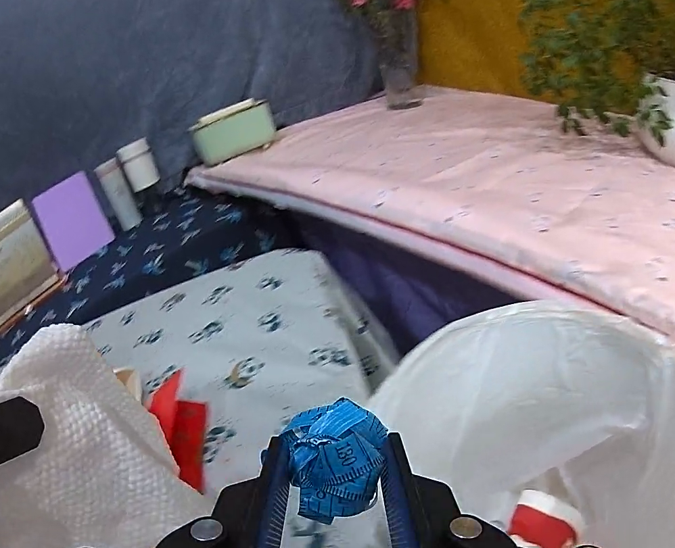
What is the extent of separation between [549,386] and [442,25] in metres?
1.024

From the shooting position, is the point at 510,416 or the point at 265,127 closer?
the point at 510,416

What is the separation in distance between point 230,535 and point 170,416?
8.68 inches

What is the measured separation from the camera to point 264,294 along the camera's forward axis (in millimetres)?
455

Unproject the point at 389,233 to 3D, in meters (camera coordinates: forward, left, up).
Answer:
(0.468, -0.057, 0.046)

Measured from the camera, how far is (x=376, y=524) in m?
0.203

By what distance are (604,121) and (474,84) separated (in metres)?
0.610

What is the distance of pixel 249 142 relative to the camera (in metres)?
0.956

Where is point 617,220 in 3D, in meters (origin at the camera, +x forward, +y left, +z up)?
(0.368, -0.291, 0.069)

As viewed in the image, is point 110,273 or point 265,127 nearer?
point 110,273

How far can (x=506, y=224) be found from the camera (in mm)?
381

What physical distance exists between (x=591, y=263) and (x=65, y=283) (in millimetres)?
959

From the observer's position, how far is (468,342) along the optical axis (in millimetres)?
313

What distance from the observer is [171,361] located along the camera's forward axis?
0.391 metres

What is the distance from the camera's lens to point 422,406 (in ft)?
0.957

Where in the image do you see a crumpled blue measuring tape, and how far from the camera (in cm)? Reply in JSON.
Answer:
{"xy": [333, 467], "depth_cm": 11.1}

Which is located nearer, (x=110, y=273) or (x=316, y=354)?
(x=316, y=354)

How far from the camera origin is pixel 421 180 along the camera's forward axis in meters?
0.542
